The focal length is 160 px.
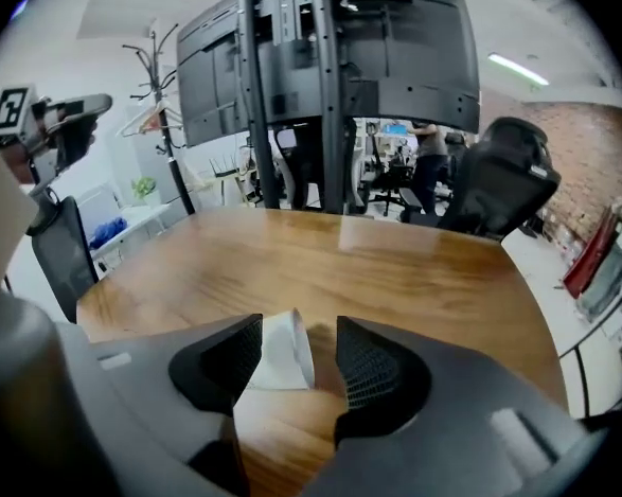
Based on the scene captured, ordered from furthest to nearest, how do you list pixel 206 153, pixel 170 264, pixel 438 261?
pixel 206 153
pixel 170 264
pixel 438 261

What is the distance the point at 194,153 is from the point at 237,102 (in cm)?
151.1

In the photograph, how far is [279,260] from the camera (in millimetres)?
288

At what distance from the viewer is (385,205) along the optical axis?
7.297 ft

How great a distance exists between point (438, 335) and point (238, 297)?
10.82 inches

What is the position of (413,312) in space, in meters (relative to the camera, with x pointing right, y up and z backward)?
(0.135, -0.084, -0.185)

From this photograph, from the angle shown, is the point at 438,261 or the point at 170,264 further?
the point at 170,264

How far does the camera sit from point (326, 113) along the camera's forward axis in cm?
29.5

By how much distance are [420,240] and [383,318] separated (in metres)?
0.211

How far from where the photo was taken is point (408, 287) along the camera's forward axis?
217 millimetres

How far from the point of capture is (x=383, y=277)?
0.783 feet

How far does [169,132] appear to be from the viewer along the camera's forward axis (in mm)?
501

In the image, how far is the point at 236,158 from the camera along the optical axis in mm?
1674

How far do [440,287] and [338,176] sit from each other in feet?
1.067

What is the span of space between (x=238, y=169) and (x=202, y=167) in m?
0.445

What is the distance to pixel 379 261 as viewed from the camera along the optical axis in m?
0.266

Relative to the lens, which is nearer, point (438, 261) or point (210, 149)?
point (438, 261)

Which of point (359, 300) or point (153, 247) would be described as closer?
point (359, 300)

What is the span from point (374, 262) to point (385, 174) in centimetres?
201.3

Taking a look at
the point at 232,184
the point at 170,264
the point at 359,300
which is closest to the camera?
the point at 359,300

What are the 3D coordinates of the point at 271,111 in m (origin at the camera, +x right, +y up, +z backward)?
(-0.115, 0.416, -0.386)

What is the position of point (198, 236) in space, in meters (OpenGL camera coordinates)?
(-0.311, 0.031, -0.385)

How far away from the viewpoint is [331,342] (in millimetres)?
168
